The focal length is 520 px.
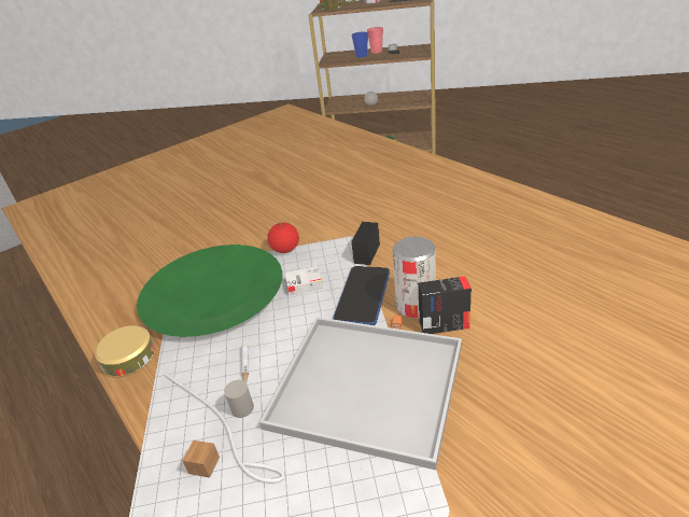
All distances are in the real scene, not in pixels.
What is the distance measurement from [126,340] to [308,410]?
1.072ft

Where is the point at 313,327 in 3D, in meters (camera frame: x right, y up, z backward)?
(-0.049, -0.111, -0.829)

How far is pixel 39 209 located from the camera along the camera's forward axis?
132.4 cm

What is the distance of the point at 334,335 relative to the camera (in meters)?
0.824

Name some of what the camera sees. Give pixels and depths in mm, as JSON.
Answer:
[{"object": "box", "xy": [304, 280], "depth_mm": 922}, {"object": "can", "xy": [412, 271], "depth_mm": 782}, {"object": "plate", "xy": [209, 290], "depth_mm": 956}]

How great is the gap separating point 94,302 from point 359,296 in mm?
504

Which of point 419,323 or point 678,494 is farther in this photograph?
point 419,323

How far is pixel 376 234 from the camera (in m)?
0.989

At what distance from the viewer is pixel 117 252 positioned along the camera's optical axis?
111.0 cm

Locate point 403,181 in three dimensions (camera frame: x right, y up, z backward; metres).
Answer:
(0.140, 0.183, -1.231)

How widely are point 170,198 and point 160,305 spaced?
445 millimetres

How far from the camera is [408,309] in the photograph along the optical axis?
0.829 m

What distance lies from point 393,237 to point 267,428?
48.6cm

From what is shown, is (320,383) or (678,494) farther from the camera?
(320,383)

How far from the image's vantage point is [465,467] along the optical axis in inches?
24.43

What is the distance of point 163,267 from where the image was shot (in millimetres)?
1010

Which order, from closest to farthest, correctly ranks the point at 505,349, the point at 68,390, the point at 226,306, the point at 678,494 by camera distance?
the point at 678,494 → the point at 505,349 → the point at 226,306 → the point at 68,390

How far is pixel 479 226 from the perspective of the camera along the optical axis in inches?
40.88
